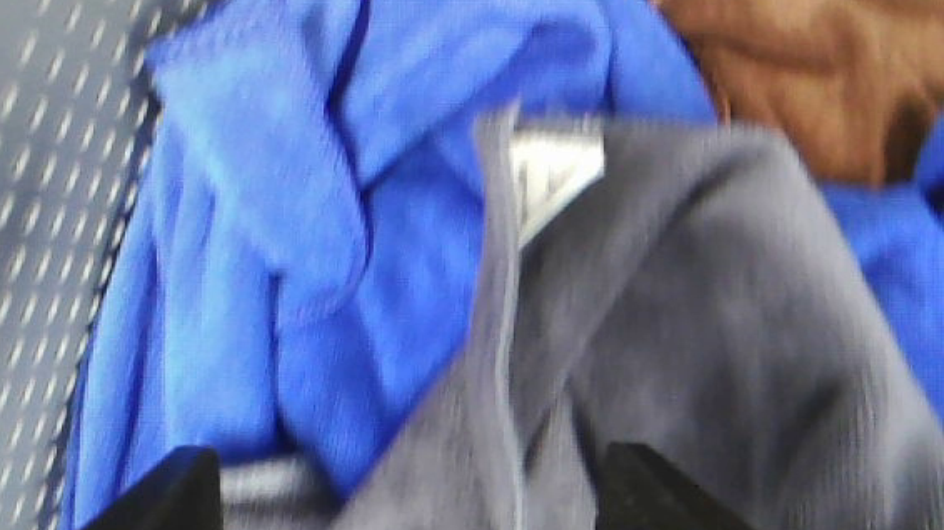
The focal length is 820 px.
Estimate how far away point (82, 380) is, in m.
0.213
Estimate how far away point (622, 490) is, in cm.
10.9
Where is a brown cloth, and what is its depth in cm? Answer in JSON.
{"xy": [794, 25], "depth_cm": 23.8}
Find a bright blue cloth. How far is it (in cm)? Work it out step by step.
Pixel: (329, 177)
Edges: (148, 64), (446, 359)
Apparent size = √((446 − 148)² + (359 − 64)²) = 419 px
Real size ≈ 9.8 cm
Distance = focal length × real size ÷ apparent size = 820 × 9.8 ÷ 419 = 19.2 cm
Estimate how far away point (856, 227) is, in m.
0.187
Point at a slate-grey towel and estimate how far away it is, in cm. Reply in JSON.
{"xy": [659, 409], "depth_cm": 19.8}
